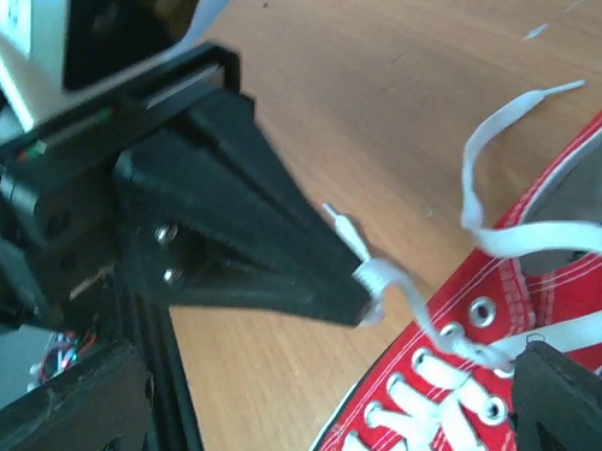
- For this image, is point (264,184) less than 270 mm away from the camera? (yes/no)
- Yes.
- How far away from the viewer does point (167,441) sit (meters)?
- About 0.334 m.
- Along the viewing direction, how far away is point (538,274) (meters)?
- About 0.155 m.
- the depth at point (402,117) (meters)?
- About 0.305 m.
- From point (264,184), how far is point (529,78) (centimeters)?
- About 19.0 cm.
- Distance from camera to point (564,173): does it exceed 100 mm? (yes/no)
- Yes.
